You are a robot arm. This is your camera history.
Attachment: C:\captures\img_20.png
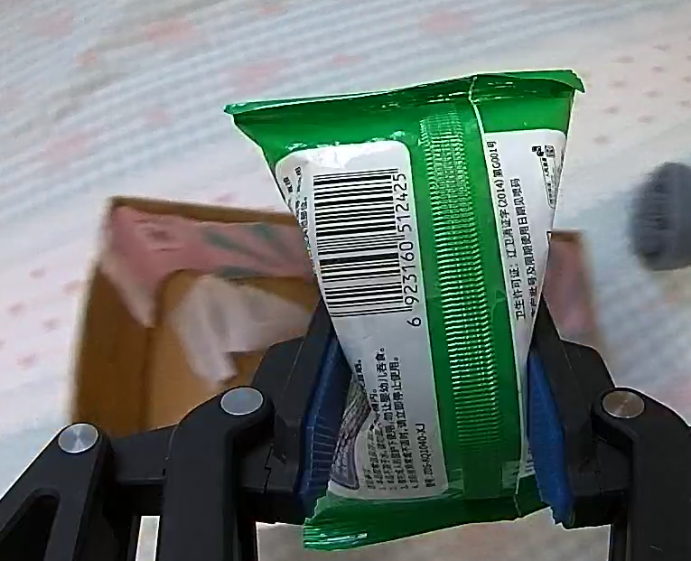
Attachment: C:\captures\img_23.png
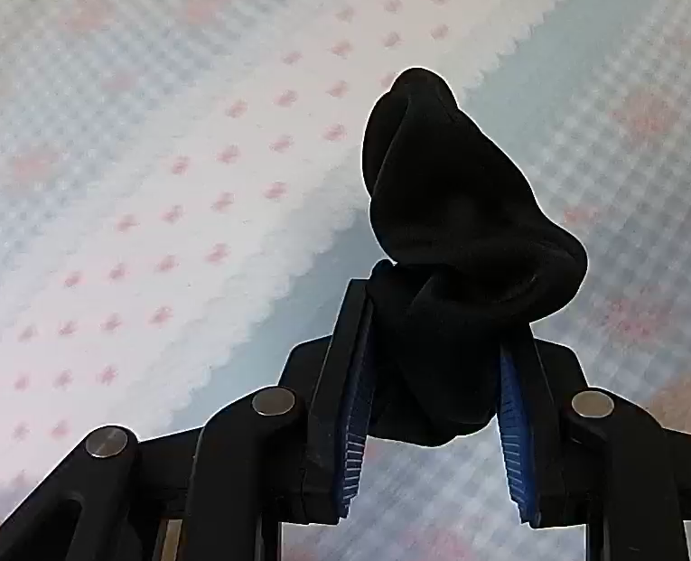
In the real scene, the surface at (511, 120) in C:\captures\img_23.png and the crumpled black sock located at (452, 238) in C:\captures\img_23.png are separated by 32.6 cm, point to point.
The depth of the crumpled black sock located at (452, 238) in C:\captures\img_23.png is 10.0 cm.
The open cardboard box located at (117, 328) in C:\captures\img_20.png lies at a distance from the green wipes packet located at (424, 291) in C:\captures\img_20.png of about 30.6 cm.
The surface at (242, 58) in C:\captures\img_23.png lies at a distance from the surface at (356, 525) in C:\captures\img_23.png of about 35.4 cm.
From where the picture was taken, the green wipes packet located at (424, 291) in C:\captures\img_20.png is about 10.1 cm away.
